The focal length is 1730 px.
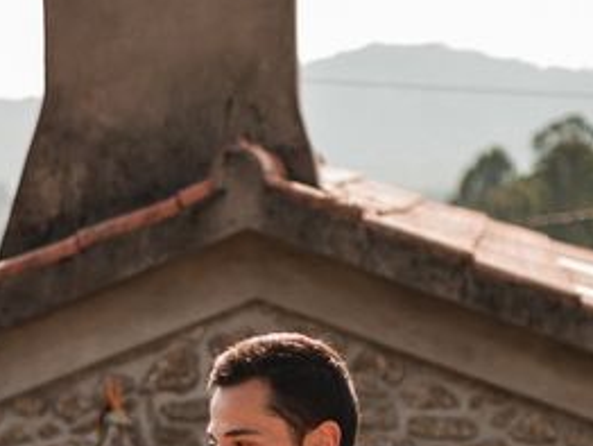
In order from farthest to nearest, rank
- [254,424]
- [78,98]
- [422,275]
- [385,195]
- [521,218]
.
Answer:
[521,218] > [385,195] > [78,98] > [422,275] > [254,424]

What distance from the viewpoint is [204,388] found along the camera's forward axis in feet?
24.5

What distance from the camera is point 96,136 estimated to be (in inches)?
343

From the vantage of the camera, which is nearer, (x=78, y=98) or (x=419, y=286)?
(x=419, y=286)

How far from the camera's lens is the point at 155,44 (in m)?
8.71

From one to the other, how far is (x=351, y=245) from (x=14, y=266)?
143 cm

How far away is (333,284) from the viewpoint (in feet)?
24.5

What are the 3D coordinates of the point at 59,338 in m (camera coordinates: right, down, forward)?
(-1.02, 0.49, 7.47)

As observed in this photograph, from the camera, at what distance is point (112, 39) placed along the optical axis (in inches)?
344

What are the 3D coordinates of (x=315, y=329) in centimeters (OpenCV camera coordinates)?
(8, 45, 746)

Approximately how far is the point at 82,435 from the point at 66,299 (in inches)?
23.9

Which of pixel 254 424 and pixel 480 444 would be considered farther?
pixel 480 444

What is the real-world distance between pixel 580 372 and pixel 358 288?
3.27 ft

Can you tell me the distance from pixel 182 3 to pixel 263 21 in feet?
1.40

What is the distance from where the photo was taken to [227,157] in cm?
732

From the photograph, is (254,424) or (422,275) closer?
(254,424)

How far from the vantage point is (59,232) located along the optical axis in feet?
28.7

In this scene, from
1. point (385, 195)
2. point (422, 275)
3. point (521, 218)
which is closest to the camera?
point (422, 275)

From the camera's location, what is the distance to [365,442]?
24.5ft

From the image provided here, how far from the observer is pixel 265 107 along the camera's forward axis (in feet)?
28.3

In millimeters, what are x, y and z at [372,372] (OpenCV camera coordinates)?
(324, 636, 7461)

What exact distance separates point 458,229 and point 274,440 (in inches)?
258

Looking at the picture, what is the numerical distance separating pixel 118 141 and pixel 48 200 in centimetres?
46
